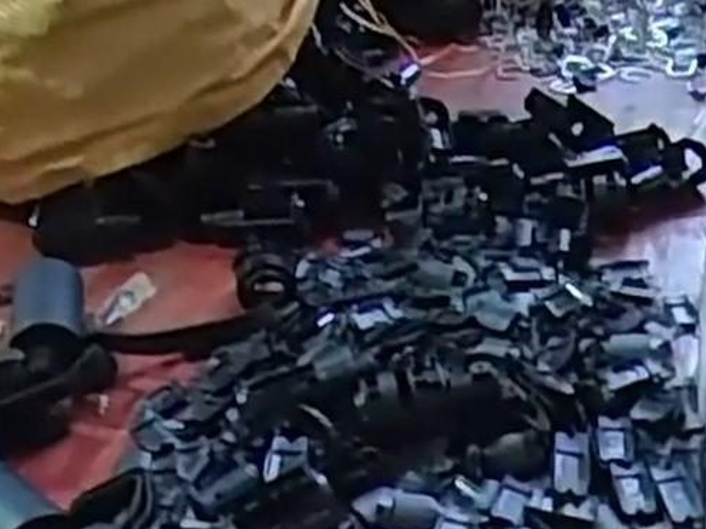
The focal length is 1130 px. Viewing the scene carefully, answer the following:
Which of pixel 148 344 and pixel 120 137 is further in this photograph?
pixel 120 137

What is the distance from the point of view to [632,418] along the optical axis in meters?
0.416

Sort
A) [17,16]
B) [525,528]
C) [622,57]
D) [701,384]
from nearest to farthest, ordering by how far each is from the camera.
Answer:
1. [525,528]
2. [701,384]
3. [17,16]
4. [622,57]

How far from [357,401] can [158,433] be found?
0.088 m

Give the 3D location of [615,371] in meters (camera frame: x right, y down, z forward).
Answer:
(0.101, 0.041, 0.429)

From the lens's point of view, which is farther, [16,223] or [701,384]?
[16,223]

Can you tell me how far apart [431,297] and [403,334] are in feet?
0.121

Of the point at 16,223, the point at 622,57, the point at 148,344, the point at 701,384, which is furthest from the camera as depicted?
the point at 622,57

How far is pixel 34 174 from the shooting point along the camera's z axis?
0.605 m

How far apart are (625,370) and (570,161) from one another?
0.659 feet

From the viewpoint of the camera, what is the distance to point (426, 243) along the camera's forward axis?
21.87 inches

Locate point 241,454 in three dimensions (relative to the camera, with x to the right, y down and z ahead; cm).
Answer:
(-3.8, 6.5, 38.8)

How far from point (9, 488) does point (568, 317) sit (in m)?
0.224

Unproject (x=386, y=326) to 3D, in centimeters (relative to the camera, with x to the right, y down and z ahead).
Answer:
(1.4, 2.6, 47.6)

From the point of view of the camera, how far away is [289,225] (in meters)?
0.577

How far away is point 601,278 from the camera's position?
0.523 metres

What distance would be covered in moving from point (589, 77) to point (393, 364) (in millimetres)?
393

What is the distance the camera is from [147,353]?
49.4 centimetres

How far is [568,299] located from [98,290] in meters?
0.234

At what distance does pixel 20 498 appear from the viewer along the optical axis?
1.276ft

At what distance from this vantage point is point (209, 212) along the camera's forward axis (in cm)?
59.3

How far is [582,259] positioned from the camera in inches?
20.73

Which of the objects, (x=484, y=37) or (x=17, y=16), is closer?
(x=17, y=16)
